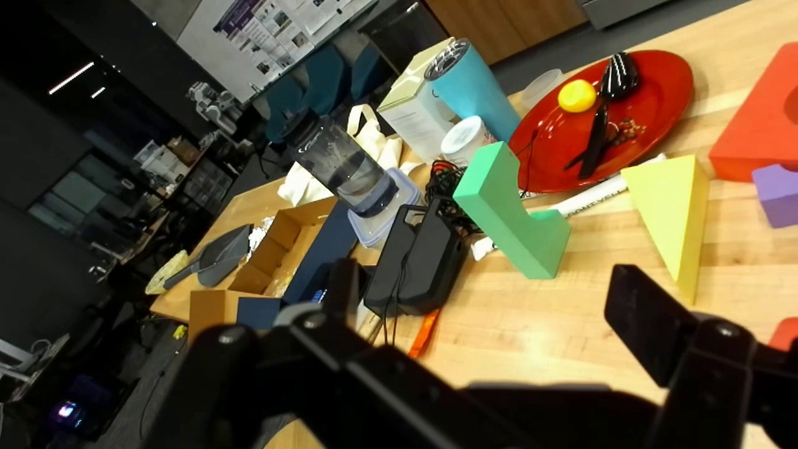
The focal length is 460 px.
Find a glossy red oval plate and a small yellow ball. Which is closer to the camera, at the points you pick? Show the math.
Glossy red oval plate: pixel (668, 94), depth ≈ 56.4 cm
Small yellow ball: pixel (577, 95), depth ≈ 66.4 cm
Depths: 56.4 < 66.4
Closer: glossy red oval plate
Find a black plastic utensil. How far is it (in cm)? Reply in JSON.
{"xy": [595, 135], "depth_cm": 58.9}
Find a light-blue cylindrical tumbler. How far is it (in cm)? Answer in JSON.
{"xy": [476, 91], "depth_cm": 71.7}
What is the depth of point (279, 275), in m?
1.138
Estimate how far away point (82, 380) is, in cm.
444.7
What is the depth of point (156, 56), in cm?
652.6
